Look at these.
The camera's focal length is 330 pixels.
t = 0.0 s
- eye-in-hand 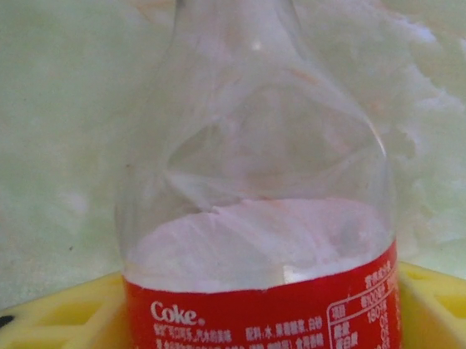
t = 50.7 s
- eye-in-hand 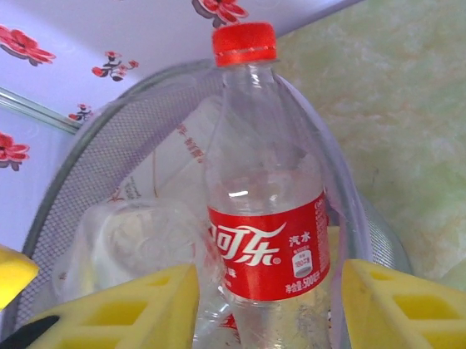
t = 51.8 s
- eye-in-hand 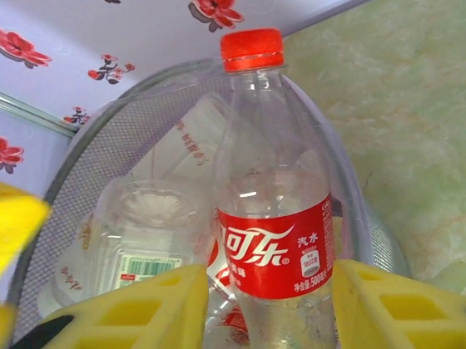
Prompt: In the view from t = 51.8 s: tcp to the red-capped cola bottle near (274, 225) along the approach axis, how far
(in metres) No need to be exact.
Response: The red-capped cola bottle near (274, 225) is 0.05 meters ahead.

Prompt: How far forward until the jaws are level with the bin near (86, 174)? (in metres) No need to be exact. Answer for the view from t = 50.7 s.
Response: Around 0.16 meters to go.

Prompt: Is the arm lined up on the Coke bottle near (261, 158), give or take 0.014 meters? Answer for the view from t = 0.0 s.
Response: No

